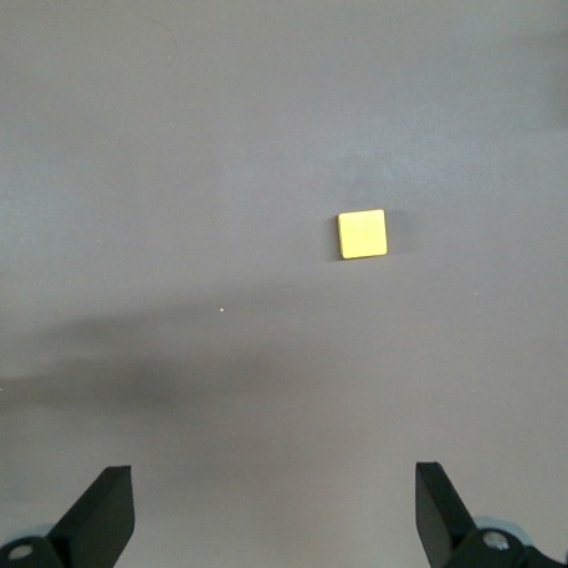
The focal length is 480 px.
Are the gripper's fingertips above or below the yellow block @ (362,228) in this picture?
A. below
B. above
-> A.
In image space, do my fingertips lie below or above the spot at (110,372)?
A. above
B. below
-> B.
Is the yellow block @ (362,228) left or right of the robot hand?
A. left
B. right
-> B.
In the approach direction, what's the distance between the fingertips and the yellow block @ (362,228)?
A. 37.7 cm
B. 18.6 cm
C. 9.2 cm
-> A.
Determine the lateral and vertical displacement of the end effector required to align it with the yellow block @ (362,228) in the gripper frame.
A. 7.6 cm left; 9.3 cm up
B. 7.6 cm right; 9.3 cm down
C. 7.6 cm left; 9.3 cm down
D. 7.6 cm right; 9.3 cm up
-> D.
